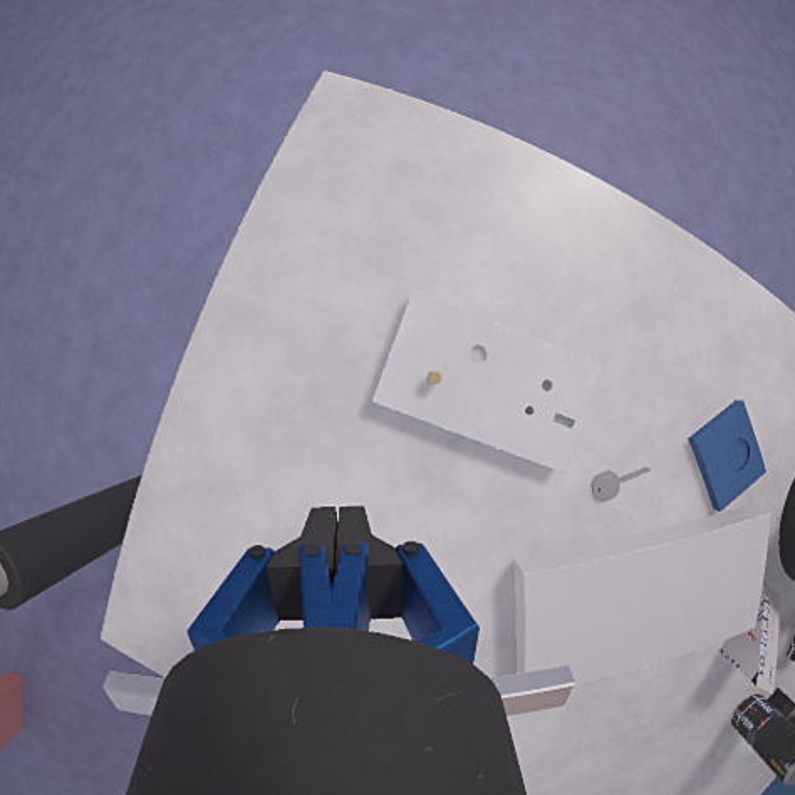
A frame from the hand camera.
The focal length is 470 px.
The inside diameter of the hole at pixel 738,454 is 1.3 in.
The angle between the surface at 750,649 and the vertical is 1°.
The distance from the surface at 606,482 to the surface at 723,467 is 4.9 in.
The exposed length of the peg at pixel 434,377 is 0.6 in.
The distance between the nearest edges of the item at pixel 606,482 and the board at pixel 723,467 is 1.9 in.
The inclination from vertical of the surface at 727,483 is 90°.
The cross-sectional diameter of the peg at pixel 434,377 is 0.4 in.
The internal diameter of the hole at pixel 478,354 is 0.5 in.
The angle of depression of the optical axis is 87°.
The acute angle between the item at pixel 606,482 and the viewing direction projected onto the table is 70°.
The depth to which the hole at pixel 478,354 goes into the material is 0.2 in.
